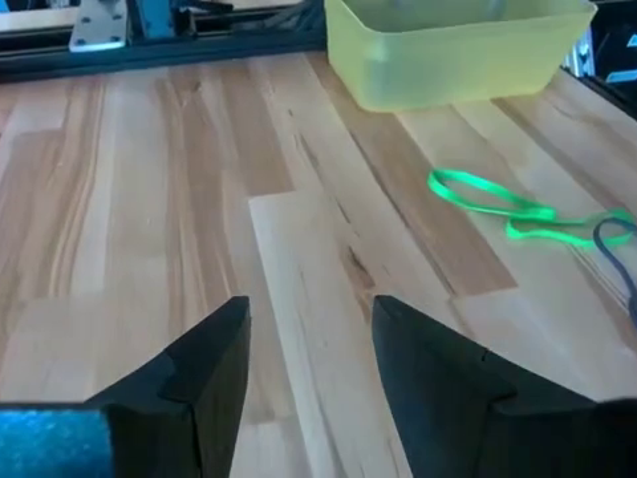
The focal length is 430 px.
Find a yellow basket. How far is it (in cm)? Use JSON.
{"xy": [421, 52], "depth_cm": 31.3}
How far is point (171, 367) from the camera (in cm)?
6.7
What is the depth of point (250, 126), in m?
0.34
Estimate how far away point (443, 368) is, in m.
0.07
